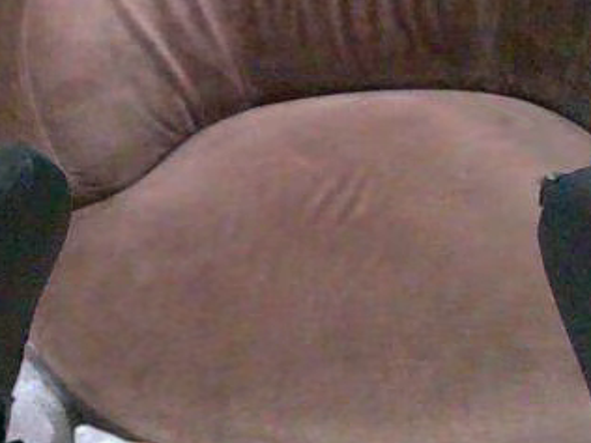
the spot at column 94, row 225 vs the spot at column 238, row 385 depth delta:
0.188 m
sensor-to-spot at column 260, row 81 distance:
0.981 m
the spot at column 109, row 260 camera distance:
0.802 m
